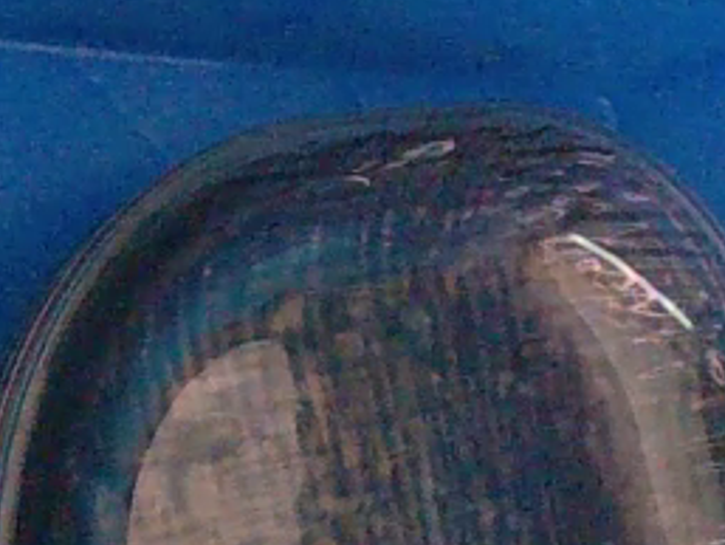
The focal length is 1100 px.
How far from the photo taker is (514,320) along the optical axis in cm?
17.7

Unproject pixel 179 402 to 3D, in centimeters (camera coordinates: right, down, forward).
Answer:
(-2.4, 1.7, 14.2)

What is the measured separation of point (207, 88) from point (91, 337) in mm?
56

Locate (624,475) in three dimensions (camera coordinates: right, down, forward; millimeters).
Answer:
(45, 35, 189)

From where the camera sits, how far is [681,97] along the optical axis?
8.28 inches

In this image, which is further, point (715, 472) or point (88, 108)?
point (715, 472)

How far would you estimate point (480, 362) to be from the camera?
0.575 feet

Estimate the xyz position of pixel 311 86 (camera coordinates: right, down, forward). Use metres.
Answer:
(-0.008, -0.030, 0.181)

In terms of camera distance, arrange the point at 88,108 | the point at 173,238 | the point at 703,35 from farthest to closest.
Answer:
the point at 703,35
the point at 88,108
the point at 173,238

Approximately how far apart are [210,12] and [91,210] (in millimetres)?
33

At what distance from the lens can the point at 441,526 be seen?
0.170 meters

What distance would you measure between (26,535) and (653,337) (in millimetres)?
111

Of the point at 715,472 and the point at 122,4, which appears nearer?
the point at 122,4

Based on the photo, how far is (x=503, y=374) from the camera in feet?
0.584

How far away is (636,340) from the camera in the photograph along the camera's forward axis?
0.613 ft

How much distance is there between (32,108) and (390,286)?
57 millimetres

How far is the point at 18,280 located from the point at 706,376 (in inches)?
4.58

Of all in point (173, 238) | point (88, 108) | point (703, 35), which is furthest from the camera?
point (703, 35)

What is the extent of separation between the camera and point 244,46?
16.6 centimetres

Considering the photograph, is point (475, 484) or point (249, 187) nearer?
point (249, 187)

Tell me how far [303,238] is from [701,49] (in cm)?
9.0

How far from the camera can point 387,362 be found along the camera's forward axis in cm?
16.5

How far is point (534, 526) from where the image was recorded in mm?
181
